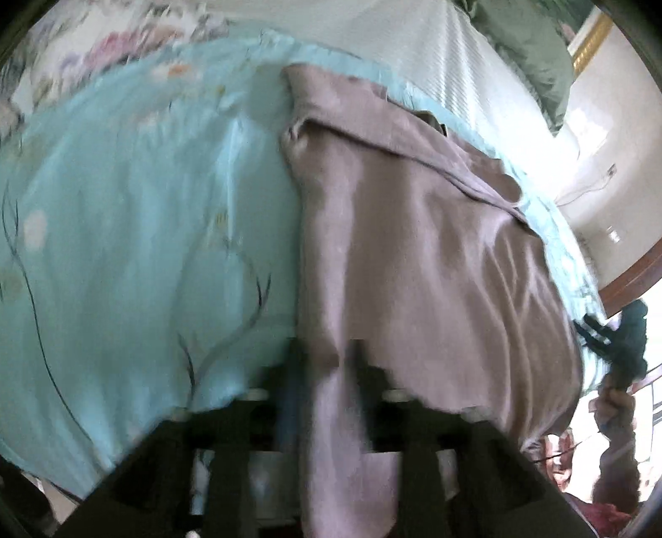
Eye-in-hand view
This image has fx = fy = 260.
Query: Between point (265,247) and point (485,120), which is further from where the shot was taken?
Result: point (485,120)
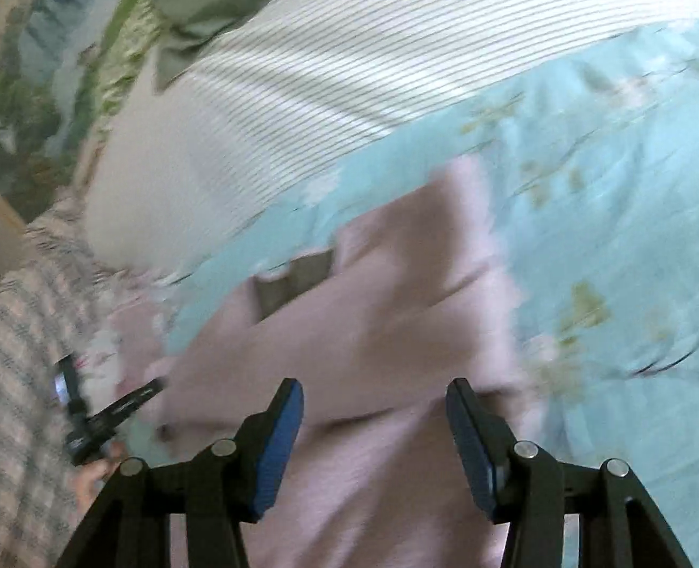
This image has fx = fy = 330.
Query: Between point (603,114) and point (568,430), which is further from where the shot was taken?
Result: point (603,114)
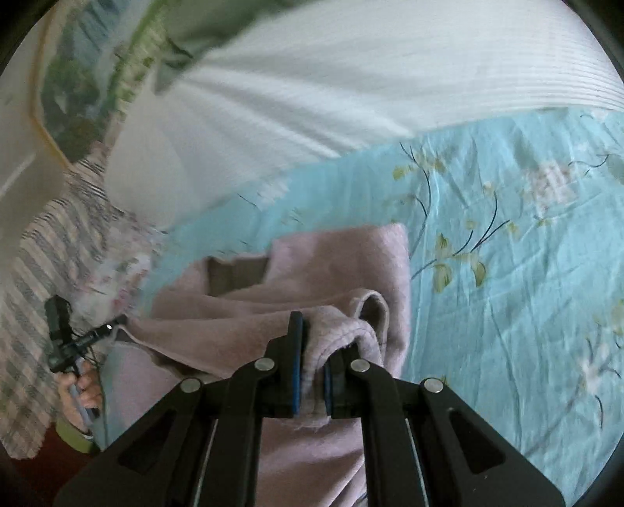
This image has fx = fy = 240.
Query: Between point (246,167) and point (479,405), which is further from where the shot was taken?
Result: point (246,167)
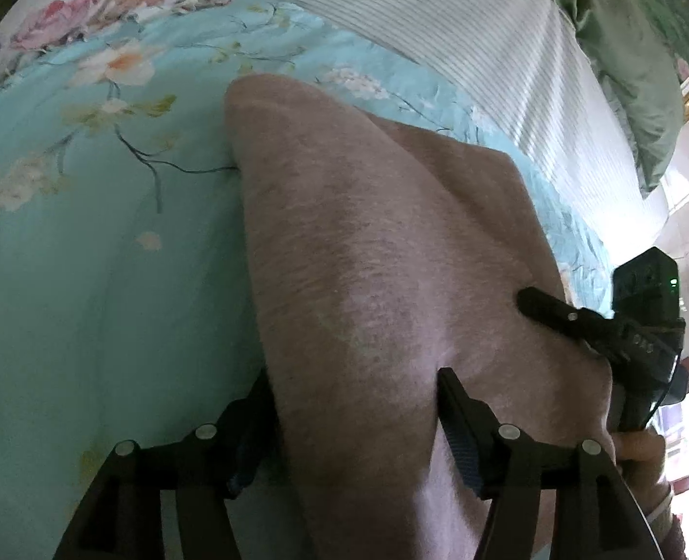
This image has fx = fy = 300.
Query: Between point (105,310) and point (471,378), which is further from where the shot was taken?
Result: point (471,378)
